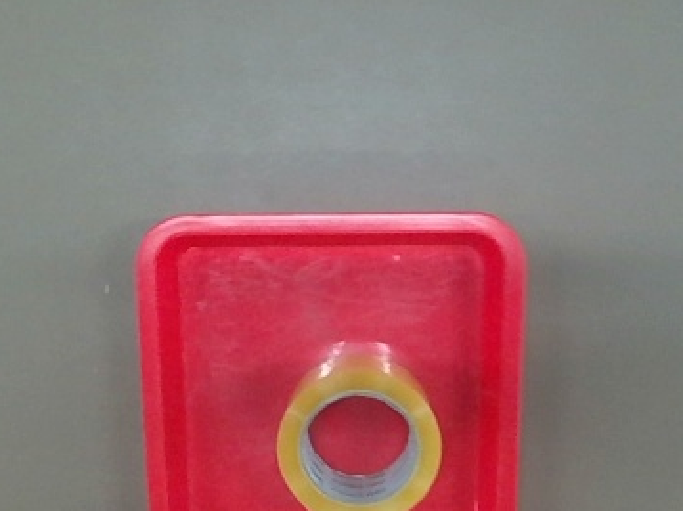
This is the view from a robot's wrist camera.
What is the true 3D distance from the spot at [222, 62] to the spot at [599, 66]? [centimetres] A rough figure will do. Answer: ~26 cm
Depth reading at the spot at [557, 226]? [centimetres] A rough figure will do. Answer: ~53 cm
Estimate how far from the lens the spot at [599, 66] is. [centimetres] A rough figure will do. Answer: ~52 cm
